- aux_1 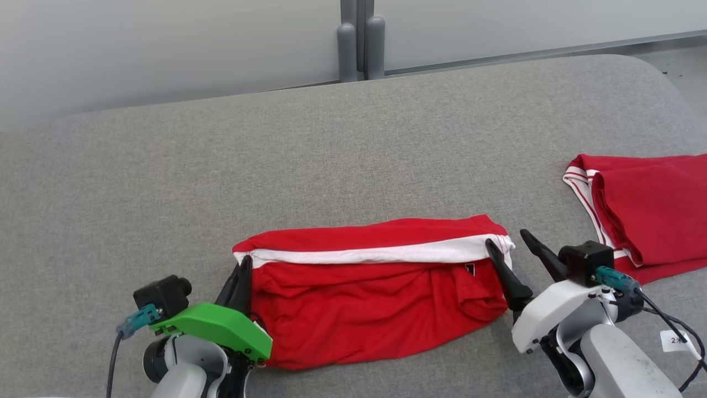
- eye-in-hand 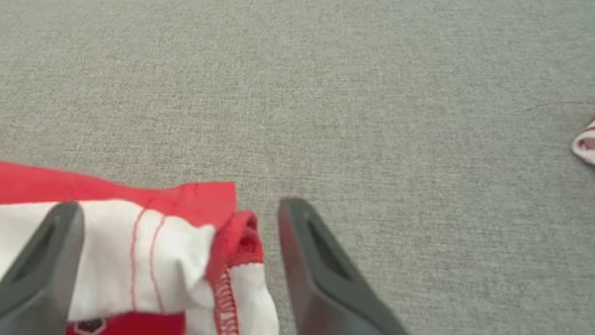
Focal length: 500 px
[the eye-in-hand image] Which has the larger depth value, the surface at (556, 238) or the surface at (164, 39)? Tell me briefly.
The surface at (164, 39), I'd say.
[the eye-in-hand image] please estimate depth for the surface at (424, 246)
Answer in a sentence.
The surface at (424, 246) sits about 18.6cm away.
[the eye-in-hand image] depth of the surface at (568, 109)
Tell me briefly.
Around 24.4cm.
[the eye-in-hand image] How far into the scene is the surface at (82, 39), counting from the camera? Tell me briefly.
Close to 27.2cm.
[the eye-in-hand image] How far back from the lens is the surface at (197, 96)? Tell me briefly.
Depth: 23.6cm.
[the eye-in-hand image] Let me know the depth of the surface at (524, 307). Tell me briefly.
Roughly 17.4cm from the viewpoint.
